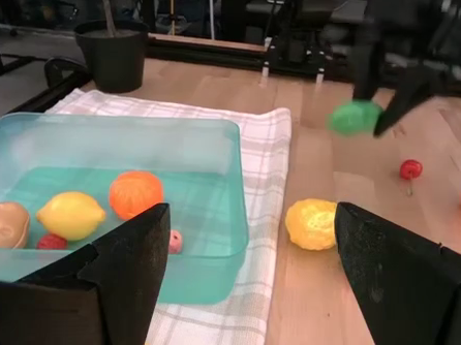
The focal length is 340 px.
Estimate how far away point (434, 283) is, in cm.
6.2
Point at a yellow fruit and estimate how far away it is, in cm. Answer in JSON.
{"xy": [70, 215], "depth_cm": 28.2}
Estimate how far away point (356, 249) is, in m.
0.090
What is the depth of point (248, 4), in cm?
91.1
